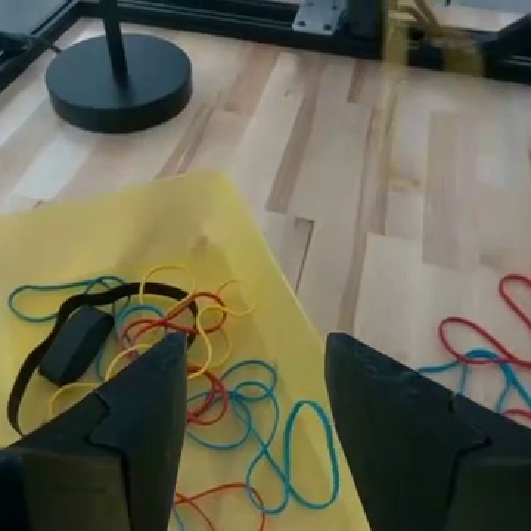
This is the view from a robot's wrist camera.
(1) how far is the shallow translucent yellow plastic bin at pixel (176, 220) off the gripper centerline, left or right?
Solution: Left by 4.0 cm.
